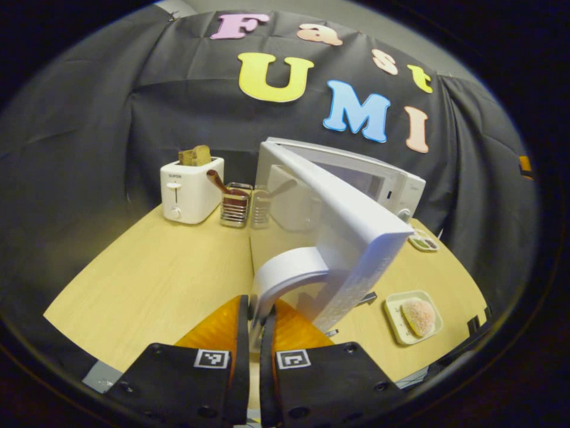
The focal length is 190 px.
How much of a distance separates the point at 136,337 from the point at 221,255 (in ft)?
0.918

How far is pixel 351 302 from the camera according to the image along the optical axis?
4.40 inches

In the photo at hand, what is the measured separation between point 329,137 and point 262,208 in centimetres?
70.0

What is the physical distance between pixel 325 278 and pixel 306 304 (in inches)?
1.38

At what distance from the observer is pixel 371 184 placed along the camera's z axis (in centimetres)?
48.7

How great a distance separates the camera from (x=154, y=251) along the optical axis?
0.357 metres

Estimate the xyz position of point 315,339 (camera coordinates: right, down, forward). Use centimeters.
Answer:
(2.1, 8.0, 8.5)

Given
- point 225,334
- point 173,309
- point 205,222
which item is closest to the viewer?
point 225,334

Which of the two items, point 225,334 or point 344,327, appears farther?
point 344,327

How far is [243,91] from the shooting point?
66.0 cm

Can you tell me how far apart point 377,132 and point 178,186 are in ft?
3.157

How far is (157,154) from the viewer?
674 millimetres

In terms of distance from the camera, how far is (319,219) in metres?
0.123

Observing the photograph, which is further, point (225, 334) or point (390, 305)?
point (390, 305)

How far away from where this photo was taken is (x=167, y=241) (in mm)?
401

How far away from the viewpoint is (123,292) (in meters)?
0.226

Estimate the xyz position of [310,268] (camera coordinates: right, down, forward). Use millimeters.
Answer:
(16, 36, 106)
